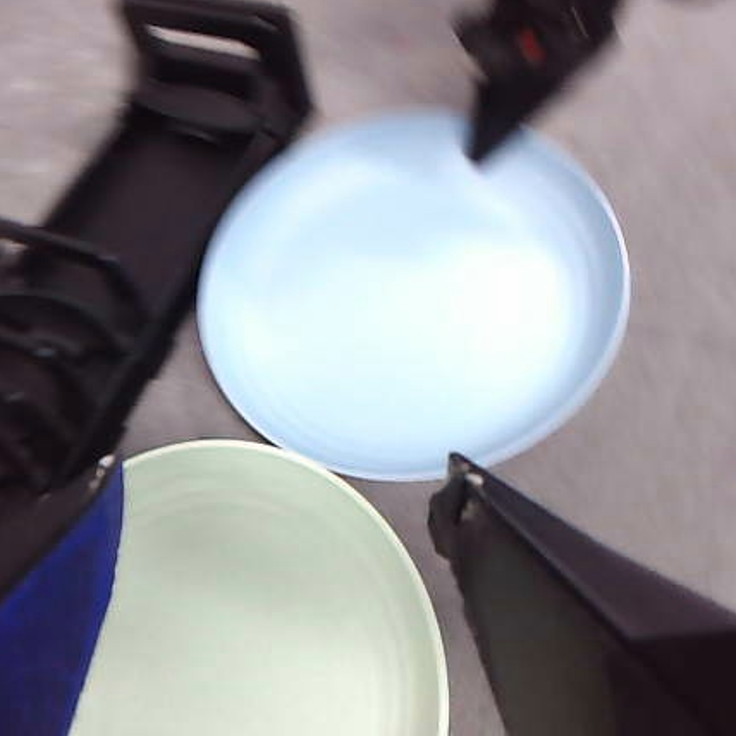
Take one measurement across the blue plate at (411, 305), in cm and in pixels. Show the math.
Actual span ≈ 21.1 cm
Edge pixels: (206, 349), (620, 242)
Span in the image = √((620 − 206)² + (349 − 242)²) = 428 px
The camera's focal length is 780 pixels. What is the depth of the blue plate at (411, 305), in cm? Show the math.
Distance = focal length × actual span / span in the image = 780 × 21.1 / 428 = 38.5 cm
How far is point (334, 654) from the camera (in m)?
0.33
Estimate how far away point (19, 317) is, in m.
0.41
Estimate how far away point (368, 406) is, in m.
0.38
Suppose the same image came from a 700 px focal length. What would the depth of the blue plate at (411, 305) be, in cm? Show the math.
Distance = focal length × actual span / span in the image = 700 × 21.1 / 428 = 34.5 cm
